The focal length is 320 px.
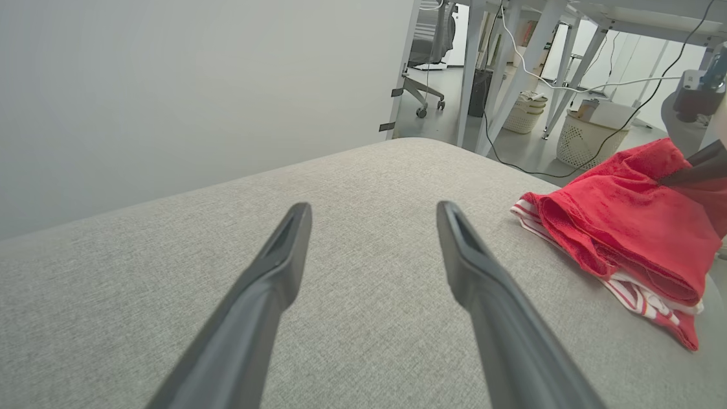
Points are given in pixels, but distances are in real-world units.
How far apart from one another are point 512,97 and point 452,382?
3.916 feet

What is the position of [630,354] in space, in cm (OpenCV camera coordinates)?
(19.8, 11.1, 23.1)

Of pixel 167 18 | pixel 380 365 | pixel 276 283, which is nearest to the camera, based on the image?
pixel 276 283

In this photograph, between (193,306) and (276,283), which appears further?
(193,306)

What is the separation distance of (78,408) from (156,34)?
454 mm

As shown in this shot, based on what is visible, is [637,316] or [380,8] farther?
[380,8]

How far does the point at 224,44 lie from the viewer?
0.48m

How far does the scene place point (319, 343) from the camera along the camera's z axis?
0.19 meters

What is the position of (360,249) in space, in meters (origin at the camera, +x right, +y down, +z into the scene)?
(-0.003, 0.038, 0.267)

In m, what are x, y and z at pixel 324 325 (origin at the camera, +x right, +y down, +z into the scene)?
(-0.025, 0.075, 0.200)

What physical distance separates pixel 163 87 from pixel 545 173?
174.4 cm

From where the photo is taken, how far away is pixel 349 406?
0.16 m

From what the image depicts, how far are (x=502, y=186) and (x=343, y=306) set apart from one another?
12.48 inches

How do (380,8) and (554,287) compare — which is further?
(380,8)

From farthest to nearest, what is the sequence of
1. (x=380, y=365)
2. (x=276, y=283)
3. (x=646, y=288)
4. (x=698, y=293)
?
(x=646, y=288)
(x=698, y=293)
(x=380, y=365)
(x=276, y=283)

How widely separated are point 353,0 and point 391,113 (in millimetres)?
311

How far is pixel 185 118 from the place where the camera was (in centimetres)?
49.4

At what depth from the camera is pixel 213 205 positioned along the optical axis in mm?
304

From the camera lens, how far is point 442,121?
2.12m

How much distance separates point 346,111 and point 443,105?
72.48 inches

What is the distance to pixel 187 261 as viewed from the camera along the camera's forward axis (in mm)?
229

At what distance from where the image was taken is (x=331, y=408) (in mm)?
161

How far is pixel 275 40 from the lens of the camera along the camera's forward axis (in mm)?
533
